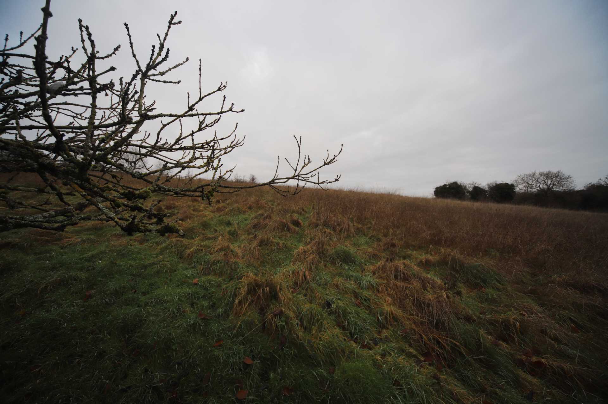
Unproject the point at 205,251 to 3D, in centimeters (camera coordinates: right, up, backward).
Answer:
(-198, -100, -402)

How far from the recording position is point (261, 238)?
445cm

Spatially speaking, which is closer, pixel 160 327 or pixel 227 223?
pixel 160 327

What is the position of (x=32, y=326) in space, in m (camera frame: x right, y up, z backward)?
(-2.94, -1.35, -2.17)

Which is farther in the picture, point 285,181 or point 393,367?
point 393,367

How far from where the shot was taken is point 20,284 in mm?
2723

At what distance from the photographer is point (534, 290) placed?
353 centimetres

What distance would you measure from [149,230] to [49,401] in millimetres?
1737

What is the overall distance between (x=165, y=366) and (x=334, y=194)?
24.7ft

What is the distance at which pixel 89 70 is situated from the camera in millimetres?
1378

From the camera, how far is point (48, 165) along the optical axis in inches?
43.9

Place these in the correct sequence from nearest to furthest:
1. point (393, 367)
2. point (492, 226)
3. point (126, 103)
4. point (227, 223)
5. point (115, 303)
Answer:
point (126, 103), point (393, 367), point (115, 303), point (227, 223), point (492, 226)

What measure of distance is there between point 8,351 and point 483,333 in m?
5.11

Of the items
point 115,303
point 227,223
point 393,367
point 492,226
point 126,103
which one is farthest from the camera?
point 492,226

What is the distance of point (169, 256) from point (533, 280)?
278 inches

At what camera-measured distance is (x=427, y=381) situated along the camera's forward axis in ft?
6.58

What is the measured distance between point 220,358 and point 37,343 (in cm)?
183

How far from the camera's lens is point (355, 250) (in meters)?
4.53

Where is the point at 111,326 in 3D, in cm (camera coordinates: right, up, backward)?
(-220, -143, -230)

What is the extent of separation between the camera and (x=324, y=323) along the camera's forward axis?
2.56 meters

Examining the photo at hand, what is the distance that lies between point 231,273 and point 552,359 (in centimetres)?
438

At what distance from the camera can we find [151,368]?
195 cm

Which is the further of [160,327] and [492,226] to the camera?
[492,226]
